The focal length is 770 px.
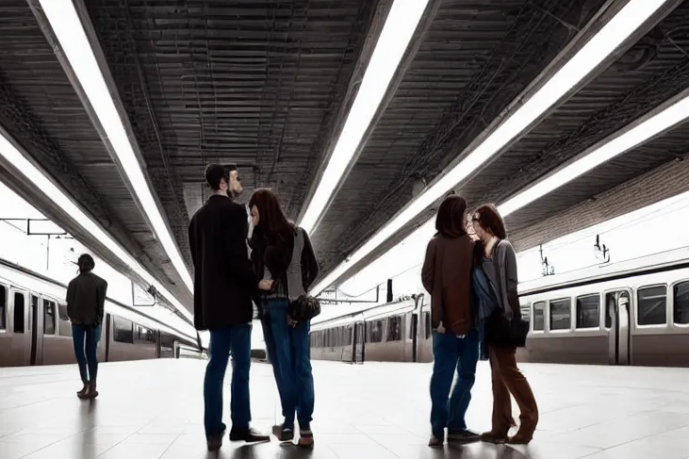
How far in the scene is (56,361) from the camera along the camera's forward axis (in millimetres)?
19832

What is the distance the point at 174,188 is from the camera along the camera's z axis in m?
17.2

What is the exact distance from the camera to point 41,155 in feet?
45.0

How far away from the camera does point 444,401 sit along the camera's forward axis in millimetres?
4923

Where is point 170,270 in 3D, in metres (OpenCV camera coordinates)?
(-7.50, 1.74, 33.20)

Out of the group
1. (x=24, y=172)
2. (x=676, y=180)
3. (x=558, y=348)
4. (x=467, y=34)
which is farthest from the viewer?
(x=558, y=348)

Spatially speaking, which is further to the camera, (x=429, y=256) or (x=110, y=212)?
(x=110, y=212)

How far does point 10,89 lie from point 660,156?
1207 centimetres

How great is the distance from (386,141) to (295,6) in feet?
18.8

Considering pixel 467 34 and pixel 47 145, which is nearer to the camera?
pixel 467 34

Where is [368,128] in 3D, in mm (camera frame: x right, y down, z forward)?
(323, -1381, 10559)

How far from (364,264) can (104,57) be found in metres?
18.0

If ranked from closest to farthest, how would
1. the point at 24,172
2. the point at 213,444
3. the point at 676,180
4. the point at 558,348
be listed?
the point at 213,444 < the point at 24,172 < the point at 676,180 < the point at 558,348

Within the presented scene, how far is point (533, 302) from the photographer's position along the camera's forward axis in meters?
20.5

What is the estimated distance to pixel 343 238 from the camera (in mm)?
25079

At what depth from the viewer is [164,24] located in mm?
9007

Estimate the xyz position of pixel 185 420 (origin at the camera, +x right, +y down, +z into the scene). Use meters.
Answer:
(-1.26, 1.51, 6.09)

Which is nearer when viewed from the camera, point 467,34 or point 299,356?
point 299,356

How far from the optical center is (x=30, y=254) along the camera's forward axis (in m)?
22.9

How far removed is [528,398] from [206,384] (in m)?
1.99

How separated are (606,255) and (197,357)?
205ft

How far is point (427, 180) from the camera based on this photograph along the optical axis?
51.5ft

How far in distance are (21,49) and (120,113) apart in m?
1.43
